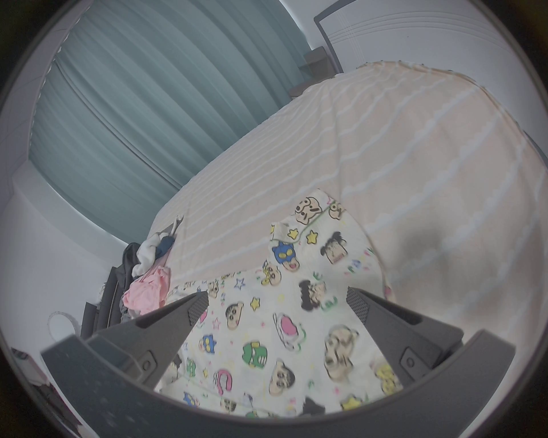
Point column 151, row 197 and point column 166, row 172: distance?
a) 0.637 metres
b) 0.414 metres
b)

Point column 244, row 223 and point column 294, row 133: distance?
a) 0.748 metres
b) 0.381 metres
b)

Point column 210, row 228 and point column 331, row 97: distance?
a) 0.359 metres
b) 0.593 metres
b)

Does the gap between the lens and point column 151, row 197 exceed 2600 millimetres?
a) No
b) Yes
a)

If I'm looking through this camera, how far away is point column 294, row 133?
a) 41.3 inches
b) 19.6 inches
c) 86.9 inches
b)

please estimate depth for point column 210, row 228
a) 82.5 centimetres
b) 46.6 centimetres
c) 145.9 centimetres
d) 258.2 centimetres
b)

